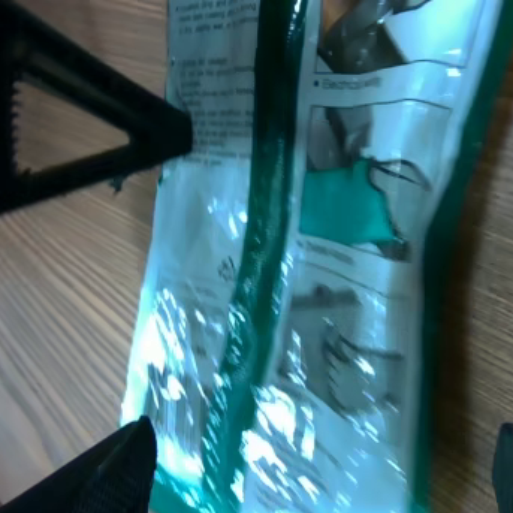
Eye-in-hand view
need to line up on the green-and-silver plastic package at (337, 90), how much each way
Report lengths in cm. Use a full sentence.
For the TCP to aim directly at the green-and-silver plastic package at (337, 90), the required in-plane correction is 0.3 cm right and 6.0 cm up.
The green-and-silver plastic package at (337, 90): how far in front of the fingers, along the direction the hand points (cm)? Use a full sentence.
Along the gripper's pointing direction, the green-and-silver plastic package at (337, 90) lies ahead of the fingertips by 7.6 cm.
